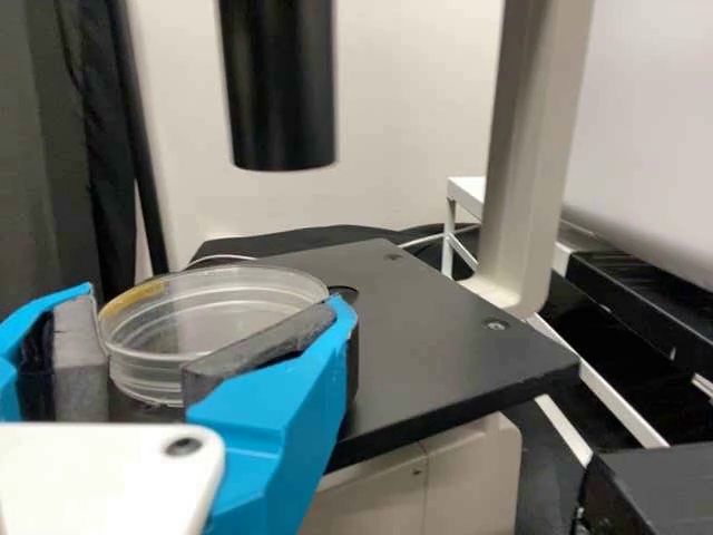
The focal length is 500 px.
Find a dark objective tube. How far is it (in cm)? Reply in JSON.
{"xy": [279, 88], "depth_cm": 18.1}
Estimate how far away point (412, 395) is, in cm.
18.9
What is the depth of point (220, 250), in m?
0.946
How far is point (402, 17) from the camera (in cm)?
91.1
